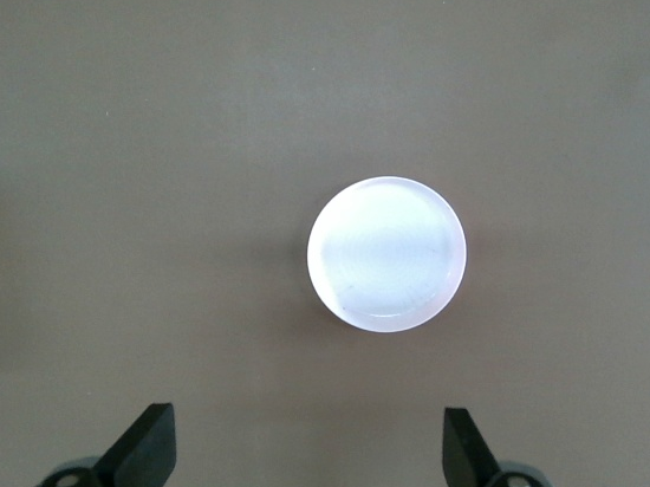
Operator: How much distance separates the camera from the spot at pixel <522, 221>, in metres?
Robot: ~0.537 metres
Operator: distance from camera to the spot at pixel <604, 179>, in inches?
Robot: ~20.7 inches
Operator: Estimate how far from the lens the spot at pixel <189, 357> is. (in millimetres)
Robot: ~579 millimetres
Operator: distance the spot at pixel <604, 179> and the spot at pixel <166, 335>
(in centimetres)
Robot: ~56.4 centimetres
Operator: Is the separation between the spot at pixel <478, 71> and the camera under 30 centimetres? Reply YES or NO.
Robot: NO
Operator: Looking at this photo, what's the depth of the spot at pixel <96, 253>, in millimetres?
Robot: ~561 millimetres
